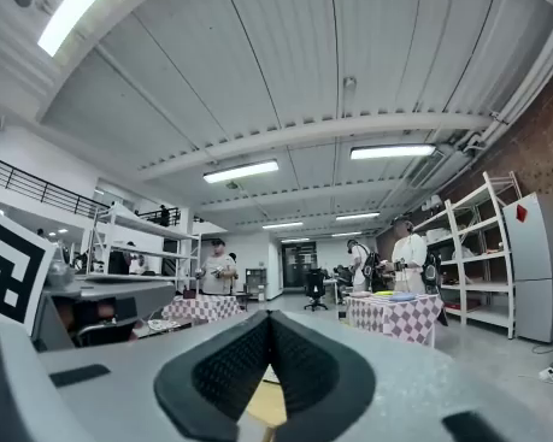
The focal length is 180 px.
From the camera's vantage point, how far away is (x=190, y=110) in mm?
1843

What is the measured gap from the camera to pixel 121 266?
2.664m

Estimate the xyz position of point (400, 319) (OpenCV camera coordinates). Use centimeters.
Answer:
(99.8, 78.3, 119.4)

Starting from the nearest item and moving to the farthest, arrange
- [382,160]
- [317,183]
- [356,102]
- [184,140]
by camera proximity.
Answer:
1. [356,102]
2. [184,140]
3. [382,160]
4. [317,183]

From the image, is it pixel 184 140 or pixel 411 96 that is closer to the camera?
pixel 411 96

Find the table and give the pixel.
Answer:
[268, 404]

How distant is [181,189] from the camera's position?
374.2 cm

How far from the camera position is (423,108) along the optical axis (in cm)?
178.1

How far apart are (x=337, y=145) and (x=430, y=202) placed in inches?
89.43

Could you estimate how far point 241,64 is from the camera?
139.1 centimetres

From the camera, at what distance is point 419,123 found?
1.826 meters

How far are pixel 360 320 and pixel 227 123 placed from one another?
2711mm

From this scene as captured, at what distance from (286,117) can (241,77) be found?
74.4 cm

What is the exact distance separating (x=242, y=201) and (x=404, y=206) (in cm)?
470.3

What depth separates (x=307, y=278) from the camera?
486.7 centimetres

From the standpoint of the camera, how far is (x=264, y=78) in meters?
1.567

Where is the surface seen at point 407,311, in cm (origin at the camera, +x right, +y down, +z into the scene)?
(107.3, 72.8, 121.4)

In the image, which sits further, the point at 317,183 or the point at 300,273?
the point at 300,273
